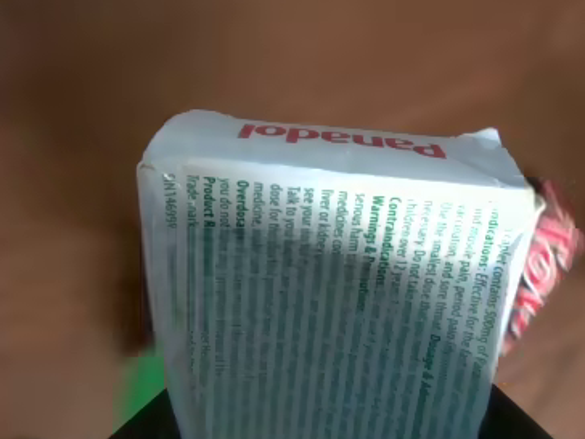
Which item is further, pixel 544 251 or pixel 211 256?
pixel 544 251

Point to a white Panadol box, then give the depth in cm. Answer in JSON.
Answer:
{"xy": [319, 324], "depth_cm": 7.3}

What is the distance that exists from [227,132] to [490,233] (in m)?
0.038

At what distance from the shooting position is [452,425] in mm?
72

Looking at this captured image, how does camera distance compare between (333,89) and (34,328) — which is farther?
(333,89)

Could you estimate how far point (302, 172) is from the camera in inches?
2.58

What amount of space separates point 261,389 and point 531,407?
323 millimetres

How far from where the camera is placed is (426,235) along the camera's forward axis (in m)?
0.067

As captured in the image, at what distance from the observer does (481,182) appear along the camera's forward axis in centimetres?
6.5

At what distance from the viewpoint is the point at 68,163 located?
0.309 meters

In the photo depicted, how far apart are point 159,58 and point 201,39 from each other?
2.9cm

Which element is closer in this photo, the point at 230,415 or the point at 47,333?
the point at 230,415

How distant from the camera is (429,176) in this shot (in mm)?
66

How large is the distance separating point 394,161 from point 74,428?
0.288 meters

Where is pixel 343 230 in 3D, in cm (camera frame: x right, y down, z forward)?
(0.7, 0.1, 6.8)

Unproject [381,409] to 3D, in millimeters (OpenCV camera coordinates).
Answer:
(13, 28, 76)

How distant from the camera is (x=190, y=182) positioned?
6.7cm

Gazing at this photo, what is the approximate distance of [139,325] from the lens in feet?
1.002
